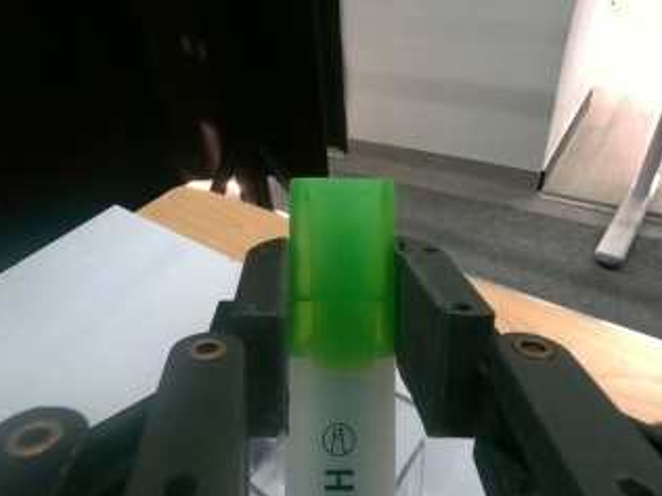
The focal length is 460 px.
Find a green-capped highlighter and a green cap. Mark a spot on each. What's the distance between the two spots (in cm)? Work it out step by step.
Green-capped highlighter: at (340, 455), depth ≈ 9.3 cm
Green cap: at (342, 317), depth ≈ 9.3 cm
Difference in the image plane ≈ 2.8 cm
Depth difference = 9.3 − 9.3 = 0.0 cm
Total distance = √(difference in the image plane² + depth difference²) = √(2.8² + 0.0²) = 2.8 cm
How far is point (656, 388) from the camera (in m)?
0.29
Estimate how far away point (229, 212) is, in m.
0.53
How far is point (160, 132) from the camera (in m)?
1.35
